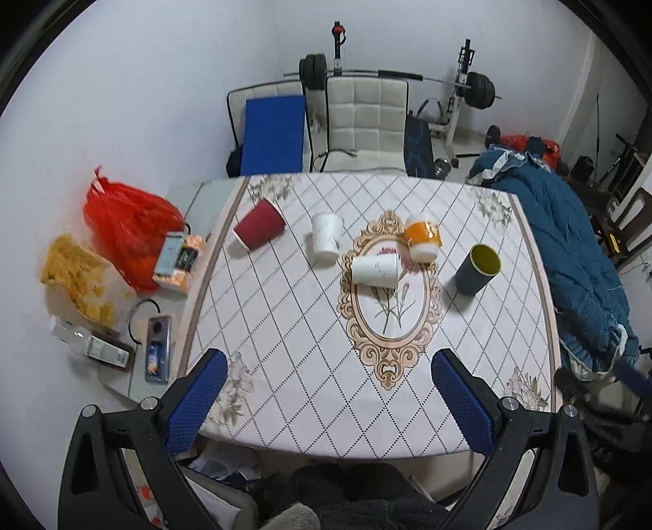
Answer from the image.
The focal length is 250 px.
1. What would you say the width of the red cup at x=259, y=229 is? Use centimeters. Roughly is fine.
It measures about 10 centimeters.
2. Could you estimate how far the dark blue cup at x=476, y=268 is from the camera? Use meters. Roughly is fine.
Roughly 0.40 meters.
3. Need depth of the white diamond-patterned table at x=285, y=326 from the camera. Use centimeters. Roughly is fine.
Approximately 49 centimeters.
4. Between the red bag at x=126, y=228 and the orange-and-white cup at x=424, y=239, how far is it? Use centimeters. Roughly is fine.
About 69 centimeters apart.
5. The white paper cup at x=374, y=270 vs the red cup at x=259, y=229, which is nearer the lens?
The white paper cup, by the look of it.
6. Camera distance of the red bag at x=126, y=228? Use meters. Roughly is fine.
About 0.45 meters.
